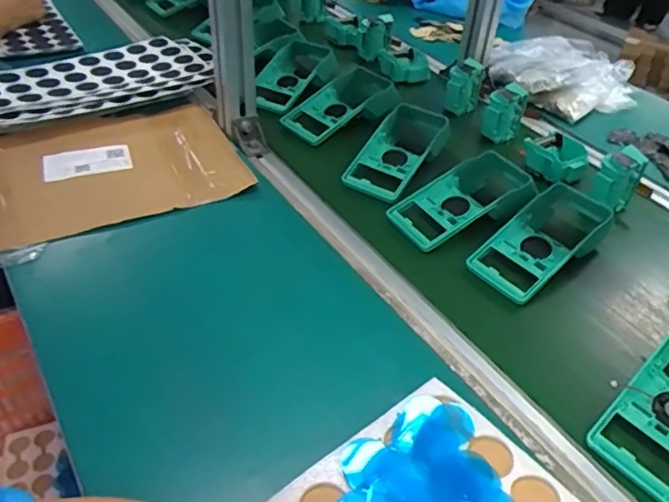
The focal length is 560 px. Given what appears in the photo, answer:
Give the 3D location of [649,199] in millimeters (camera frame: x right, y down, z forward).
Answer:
(422, -69, 731)

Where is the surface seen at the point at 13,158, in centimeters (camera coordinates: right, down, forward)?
(-41.8, -12.1, 75.7)

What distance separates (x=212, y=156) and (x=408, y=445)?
51.1 cm

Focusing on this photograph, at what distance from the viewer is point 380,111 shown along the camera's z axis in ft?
2.88

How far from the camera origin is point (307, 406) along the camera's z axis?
630 mm

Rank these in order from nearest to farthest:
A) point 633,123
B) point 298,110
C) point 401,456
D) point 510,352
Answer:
point 401,456
point 510,352
point 298,110
point 633,123

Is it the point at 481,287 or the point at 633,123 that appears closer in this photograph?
the point at 481,287

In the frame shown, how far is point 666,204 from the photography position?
72.6 centimetres

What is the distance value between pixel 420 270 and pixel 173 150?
14.83 inches

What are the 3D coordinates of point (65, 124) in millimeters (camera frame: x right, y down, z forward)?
(-363, -171, 779)

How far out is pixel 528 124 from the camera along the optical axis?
885 millimetres

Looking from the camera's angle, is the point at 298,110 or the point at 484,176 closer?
the point at 484,176

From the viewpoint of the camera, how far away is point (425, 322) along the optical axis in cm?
56.0

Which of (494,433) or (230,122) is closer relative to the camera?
(494,433)

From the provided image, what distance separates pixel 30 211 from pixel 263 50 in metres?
0.47

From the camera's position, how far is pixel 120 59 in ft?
2.93

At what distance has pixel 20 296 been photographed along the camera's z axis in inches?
23.91

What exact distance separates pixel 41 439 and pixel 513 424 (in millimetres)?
930

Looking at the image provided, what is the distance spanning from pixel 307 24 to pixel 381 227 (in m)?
0.72

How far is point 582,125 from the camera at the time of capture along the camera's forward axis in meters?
0.92

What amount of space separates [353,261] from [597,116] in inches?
23.52

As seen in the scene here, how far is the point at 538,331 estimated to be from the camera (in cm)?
57.5

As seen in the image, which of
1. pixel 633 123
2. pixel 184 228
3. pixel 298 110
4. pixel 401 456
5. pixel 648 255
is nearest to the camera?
pixel 401 456
